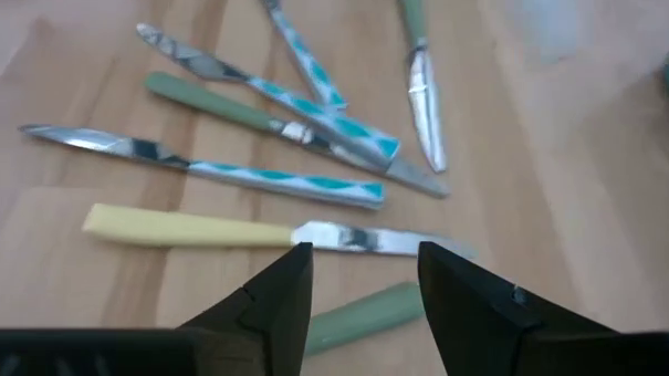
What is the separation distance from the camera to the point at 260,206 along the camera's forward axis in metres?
0.209

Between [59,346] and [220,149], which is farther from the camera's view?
[220,149]

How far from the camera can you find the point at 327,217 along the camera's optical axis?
209 mm

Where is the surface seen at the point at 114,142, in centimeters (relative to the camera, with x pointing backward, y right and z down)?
(-21.9, -13.7, -2.8)

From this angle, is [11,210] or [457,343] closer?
[457,343]

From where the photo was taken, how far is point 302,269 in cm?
8.4

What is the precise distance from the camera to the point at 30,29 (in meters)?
0.265

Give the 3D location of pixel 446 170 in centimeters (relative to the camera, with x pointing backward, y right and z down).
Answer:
(-23.5, 7.3, -1.1)

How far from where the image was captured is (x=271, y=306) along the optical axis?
0.213 feet

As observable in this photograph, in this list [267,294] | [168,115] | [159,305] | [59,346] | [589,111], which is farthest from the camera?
[589,111]

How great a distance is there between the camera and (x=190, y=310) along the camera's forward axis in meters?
0.176

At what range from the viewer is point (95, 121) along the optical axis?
22.9 centimetres

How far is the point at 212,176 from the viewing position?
212mm

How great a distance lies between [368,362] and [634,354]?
0.491 ft

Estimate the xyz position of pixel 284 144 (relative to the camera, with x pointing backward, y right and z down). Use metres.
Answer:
(-0.233, -0.032, -0.028)

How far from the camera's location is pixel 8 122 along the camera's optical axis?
222 mm

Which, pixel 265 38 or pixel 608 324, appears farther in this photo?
pixel 265 38

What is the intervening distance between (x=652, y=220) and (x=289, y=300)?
0.269m

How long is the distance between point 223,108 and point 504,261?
19.7cm

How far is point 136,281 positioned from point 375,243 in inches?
5.01

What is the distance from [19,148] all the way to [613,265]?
1.195 ft

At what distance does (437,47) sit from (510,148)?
0.355ft

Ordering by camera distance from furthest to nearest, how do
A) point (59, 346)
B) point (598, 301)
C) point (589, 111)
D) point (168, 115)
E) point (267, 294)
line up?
point (589, 111) → point (168, 115) → point (598, 301) → point (267, 294) → point (59, 346)
